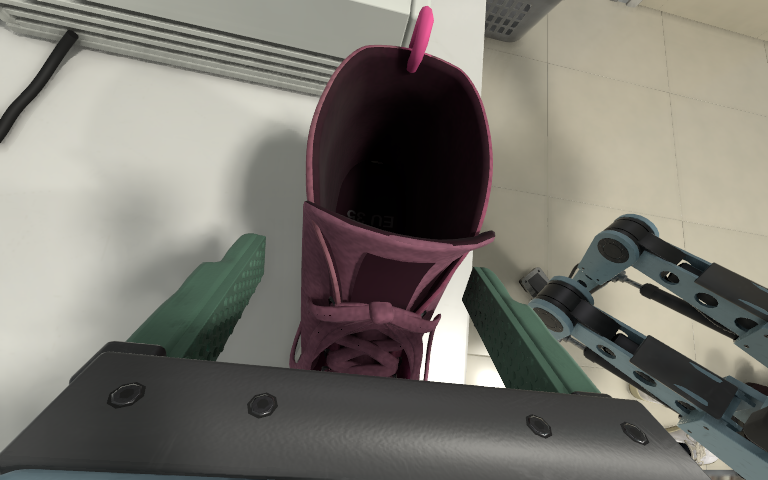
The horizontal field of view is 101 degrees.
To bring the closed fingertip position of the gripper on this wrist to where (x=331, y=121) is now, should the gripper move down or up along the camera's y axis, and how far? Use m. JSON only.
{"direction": "up", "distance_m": 0.060}

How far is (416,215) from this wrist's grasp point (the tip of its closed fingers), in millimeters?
58

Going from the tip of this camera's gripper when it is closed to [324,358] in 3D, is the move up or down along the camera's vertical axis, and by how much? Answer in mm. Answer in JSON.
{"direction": "down", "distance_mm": 40}

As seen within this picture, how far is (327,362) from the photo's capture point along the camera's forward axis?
0.142 m

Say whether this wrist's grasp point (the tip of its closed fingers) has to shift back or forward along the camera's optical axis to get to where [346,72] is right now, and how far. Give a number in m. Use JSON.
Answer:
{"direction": "back", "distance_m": 0.033}

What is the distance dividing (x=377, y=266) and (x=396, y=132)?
0.110 metres

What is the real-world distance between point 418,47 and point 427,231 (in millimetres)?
86

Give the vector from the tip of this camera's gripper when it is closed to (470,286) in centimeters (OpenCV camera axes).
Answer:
(4.8, 0.8, 0.1)

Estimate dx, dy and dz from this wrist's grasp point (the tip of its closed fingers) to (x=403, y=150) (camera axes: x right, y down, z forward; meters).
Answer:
(0.019, -0.070, 0.048)

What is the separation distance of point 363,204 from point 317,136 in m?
0.111

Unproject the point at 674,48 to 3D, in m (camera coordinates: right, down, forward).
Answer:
(1.361, -0.897, 1.498)

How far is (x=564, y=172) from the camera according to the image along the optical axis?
1.253 meters

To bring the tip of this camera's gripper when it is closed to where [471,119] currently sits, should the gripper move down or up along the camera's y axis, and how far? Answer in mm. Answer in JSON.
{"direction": "up", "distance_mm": 62}

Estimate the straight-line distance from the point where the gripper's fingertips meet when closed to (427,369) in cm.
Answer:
6.1

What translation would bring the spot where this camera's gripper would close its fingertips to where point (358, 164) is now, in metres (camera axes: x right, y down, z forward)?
(-0.011, -0.066, 0.069)

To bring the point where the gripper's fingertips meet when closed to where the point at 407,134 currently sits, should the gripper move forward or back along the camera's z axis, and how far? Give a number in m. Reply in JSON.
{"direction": "forward", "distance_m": 0.030}

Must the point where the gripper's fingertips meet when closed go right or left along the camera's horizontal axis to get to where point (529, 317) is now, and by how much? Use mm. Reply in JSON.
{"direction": "right", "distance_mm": 61}

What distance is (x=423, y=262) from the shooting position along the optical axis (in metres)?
0.101

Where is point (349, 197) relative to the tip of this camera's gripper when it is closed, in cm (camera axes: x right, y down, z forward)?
(-1.7, -4.3, 6.6)

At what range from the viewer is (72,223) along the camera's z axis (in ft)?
0.696
